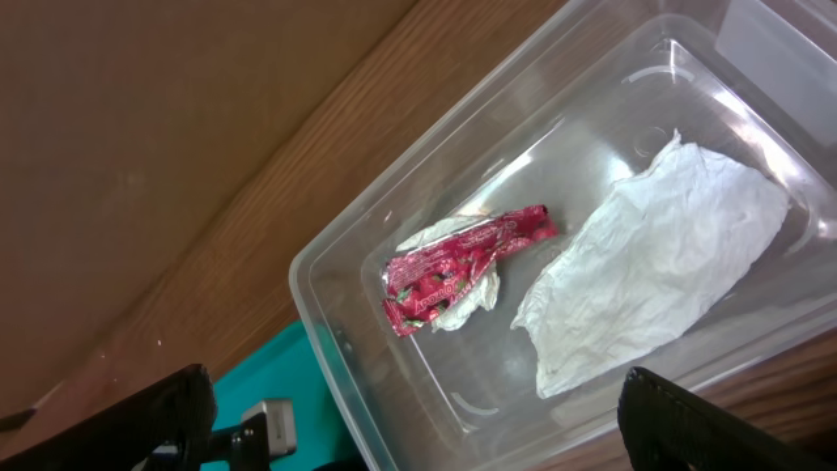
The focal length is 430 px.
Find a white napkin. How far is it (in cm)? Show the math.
Pixel: (684, 224)
Opposite edges: (538, 370), (743, 165)
Apparent size = √((743 − 538)² + (370 − 165)²) = 290 px
Physical size ≈ 17.9 cm
Depth = focal length × physical size / apparent size = 430 × 17.9 / 290 = 26.5 cm
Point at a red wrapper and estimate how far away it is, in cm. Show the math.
Pixel: (432, 276)
Opposite edges: (384, 307), (543, 205)
Apparent size = √((543 − 384)² + (307 − 205)²) = 189 px
Physical size ≈ 13.6 cm
Depth = focal length × physical size / apparent size = 430 × 13.6 / 189 = 30.9 cm
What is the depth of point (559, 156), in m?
0.319
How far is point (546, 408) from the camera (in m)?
0.311
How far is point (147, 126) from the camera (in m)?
0.380
